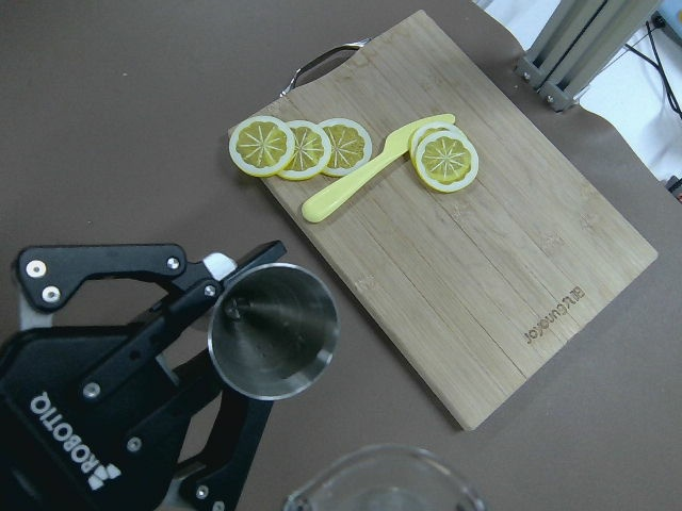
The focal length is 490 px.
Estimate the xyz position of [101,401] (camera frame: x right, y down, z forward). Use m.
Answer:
(-0.084, 0.052, 0.173)

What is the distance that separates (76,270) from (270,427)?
253 millimetres

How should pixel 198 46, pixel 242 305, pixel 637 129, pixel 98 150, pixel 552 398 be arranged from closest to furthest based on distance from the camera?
pixel 242 305, pixel 552 398, pixel 98 150, pixel 198 46, pixel 637 129

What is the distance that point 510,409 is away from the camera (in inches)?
16.02

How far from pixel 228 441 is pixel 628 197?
43.4cm

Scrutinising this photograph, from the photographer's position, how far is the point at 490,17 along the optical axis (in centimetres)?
51.4

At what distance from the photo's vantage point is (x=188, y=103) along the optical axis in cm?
46.5

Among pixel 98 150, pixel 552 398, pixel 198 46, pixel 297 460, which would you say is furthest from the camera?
pixel 198 46

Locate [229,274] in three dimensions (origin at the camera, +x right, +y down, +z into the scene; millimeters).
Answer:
(-49, 9, 214)

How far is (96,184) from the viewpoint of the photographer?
1.428 ft

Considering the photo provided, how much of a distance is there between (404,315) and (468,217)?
106mm

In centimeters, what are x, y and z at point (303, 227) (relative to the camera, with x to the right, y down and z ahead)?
(-3.4, -2.3, 42.3)

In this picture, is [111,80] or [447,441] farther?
[111,80]

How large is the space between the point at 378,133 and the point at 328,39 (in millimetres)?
125

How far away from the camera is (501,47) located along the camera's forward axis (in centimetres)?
50.3

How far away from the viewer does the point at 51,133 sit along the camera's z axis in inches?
17.55

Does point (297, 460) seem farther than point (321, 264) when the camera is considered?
No

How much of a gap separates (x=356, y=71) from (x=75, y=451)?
40.0cm

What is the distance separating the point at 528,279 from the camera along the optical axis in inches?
16.66

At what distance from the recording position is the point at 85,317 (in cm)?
40.1

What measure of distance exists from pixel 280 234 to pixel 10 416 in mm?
289

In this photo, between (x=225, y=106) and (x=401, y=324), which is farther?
(x=225, y=106)

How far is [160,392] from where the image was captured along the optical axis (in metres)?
0.187
